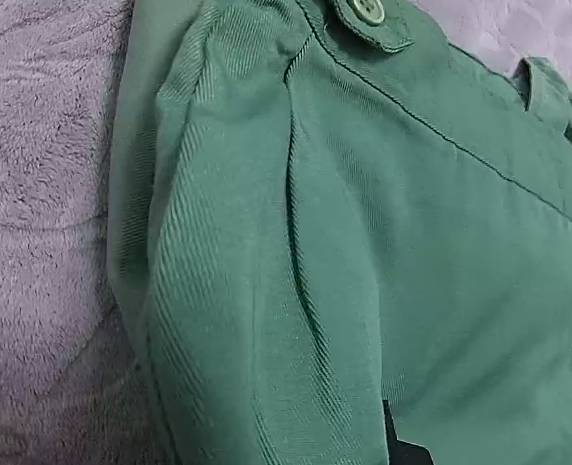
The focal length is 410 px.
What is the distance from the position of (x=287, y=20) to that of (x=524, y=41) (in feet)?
0.911

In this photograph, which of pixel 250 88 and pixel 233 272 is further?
pixel 250 88

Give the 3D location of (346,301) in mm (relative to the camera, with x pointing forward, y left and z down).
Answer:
(88, -13, 15)

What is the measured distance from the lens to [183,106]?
3.16 inches

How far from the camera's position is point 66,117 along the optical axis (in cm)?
8.8

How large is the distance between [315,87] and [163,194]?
0.183ft

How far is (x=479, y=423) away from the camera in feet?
0.457

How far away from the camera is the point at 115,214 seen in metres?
0.084

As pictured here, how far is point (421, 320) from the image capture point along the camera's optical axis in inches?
4.89

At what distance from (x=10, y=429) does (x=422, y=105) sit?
0.510ft

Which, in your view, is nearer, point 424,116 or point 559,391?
point 424,116

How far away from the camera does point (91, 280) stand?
0.284 feet

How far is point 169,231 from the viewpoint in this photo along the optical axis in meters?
0.069

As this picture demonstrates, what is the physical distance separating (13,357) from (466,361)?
14.7cm

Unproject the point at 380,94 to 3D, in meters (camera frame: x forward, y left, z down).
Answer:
(0.122, -0.028, -0.045)

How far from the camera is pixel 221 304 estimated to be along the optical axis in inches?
2.64

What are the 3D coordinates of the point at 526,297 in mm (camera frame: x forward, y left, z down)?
(157, -107, 26)

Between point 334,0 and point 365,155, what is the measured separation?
0.161 feet

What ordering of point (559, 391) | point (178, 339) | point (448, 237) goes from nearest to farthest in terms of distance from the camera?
point (178, 339) < point (448, 237) < point (559, 391)

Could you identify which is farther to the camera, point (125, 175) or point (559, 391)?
point (559, 391)

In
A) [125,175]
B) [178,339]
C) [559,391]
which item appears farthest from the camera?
[559,391]

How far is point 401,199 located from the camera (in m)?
0.122

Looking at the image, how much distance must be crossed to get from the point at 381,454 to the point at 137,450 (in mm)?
59
